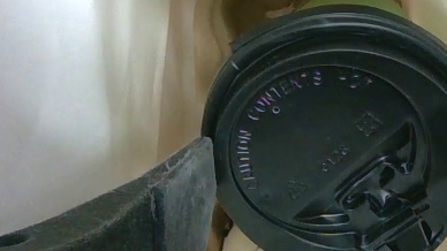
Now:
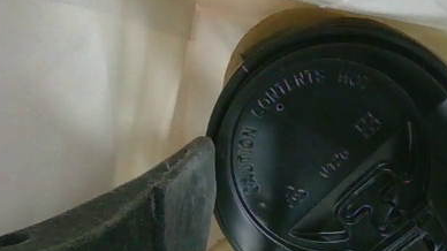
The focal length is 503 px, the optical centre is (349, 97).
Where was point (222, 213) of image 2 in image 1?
moved
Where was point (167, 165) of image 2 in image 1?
on the gripper
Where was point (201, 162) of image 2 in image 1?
on the gripper
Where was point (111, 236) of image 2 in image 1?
on the gripper
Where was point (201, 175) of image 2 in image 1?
on the gripper
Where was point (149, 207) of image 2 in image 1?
on the gripper
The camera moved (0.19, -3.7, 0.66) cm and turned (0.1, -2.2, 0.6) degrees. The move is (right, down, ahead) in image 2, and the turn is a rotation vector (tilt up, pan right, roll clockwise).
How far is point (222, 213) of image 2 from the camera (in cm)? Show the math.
Match in image 1: it moved, so can't triangulate
Depth ≈ 15.0 cm
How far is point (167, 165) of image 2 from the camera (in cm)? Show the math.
Match in image 1: it moves with the camera, so can't triangulate
Depth ≈ 11.7 cm
